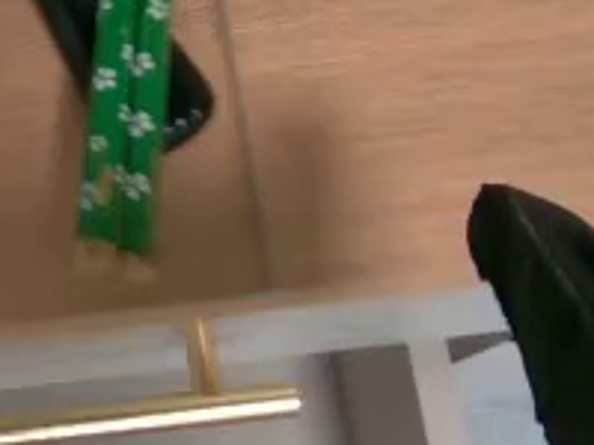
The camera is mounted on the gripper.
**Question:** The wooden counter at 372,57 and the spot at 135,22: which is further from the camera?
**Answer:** the wooden counter at 372,57

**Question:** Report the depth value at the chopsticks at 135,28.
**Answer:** roughly 19.3 cm

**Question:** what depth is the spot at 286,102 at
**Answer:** roughly 21.5 cm

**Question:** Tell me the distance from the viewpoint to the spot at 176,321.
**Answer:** roughly 20.0 cm

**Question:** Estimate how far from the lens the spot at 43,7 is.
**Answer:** roughly 19.8 cm

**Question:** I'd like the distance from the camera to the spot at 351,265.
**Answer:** roughly 20.8 cm

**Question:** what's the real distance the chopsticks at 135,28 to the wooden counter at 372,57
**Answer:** roughly 5.6 cm

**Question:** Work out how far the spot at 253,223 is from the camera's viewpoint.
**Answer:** roughly 20.7 cm

